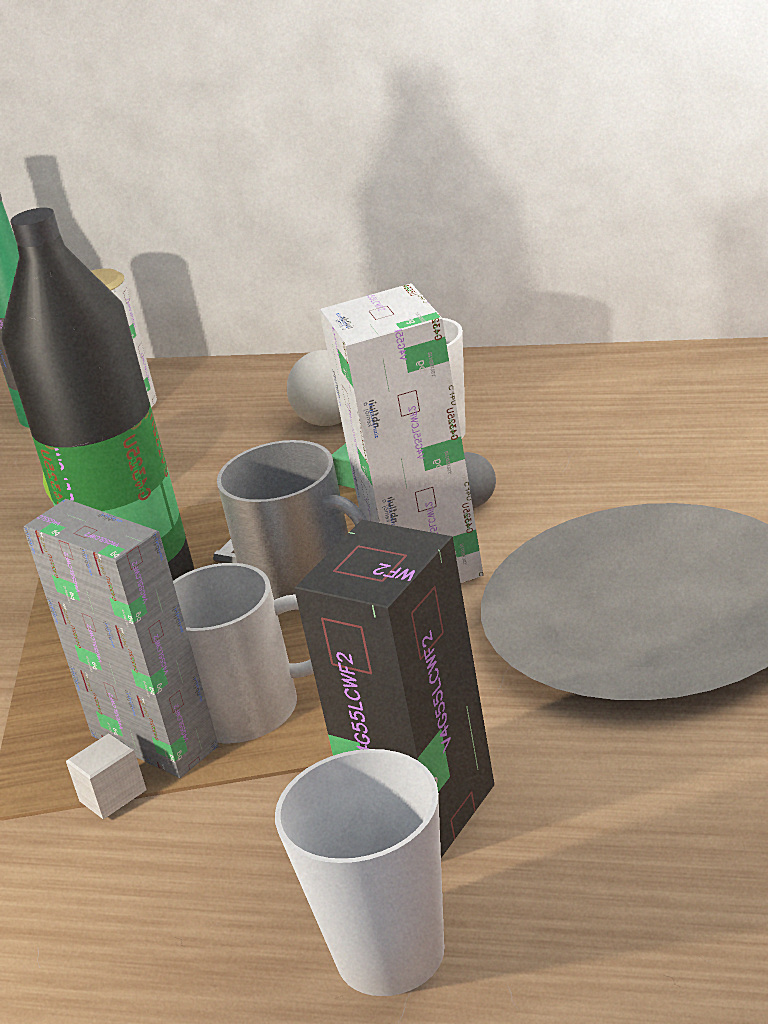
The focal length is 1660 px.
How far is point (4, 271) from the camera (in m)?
1.49
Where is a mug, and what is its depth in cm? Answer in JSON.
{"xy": [240, 648], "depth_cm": 107.3}
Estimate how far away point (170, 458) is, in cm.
147.0
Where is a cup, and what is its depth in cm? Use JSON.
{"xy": [378, 891], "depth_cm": 85.2}
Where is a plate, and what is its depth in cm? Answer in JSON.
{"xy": [635, 602], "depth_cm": 116.8}
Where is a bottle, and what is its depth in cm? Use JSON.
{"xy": [86, 388], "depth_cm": 115.0}
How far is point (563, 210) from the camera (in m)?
1.46
